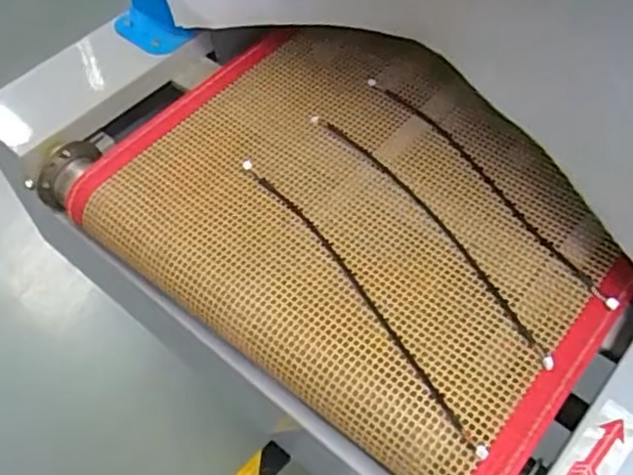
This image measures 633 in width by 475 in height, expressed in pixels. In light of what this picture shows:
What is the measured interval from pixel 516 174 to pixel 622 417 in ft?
0.69

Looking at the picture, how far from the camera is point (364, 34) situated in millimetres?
559

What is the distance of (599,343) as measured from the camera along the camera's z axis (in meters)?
0.43

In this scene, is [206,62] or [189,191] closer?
[189,191]

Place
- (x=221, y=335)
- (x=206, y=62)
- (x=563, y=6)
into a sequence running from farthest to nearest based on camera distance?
1. (x=206, y=62)
2. (x=221, y=335)
3. (x=563, y=6)

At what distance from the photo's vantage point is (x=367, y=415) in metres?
0.41

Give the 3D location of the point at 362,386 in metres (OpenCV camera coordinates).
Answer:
(0.030, 0.096, 0.420)

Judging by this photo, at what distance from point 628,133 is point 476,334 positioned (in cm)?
15.9

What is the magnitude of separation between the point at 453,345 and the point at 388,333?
0.143 ft

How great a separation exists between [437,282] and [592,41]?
18.4cm

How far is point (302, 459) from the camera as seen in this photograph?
0.95 metres

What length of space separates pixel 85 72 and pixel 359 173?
312mm

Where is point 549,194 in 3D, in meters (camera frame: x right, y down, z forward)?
(0.182, -0.034, 0.513)

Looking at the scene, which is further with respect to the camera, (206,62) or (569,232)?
(206,62)

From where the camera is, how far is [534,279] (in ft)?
1.53

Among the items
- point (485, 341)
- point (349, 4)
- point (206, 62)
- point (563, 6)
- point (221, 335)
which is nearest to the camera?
point (563, 6)

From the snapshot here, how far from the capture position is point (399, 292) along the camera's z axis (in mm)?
460

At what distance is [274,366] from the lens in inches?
17.83

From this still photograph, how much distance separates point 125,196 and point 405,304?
237 mm

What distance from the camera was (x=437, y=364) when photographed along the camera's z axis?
1.398 feet

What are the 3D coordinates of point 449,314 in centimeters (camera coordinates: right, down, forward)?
(9.1, 5.3, 44.9)

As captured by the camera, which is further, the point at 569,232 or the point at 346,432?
the point at 569,232

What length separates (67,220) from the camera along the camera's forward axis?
1.900ft
